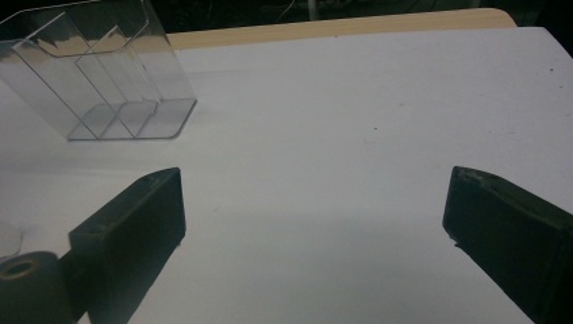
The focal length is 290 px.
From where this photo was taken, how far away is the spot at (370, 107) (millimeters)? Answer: about 245 mm
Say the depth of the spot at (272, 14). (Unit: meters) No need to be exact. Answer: about 1.81 m
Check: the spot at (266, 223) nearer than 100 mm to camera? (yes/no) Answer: no
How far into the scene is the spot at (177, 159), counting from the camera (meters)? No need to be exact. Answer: about 0.24 m
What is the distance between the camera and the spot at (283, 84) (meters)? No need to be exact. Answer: about 0.29 m
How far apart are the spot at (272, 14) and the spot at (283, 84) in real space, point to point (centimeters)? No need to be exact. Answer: about 174 cm
